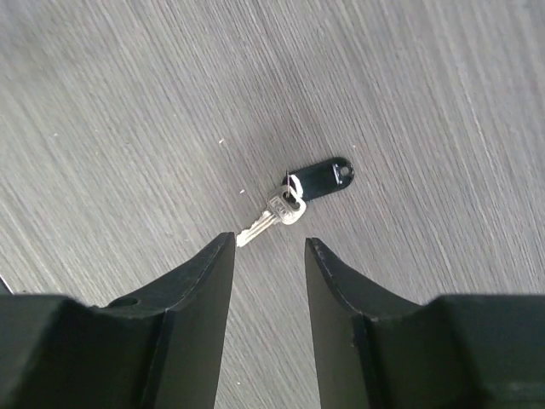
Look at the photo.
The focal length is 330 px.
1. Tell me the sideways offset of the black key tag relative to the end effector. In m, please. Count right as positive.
0.035
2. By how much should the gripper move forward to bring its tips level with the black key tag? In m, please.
0.070
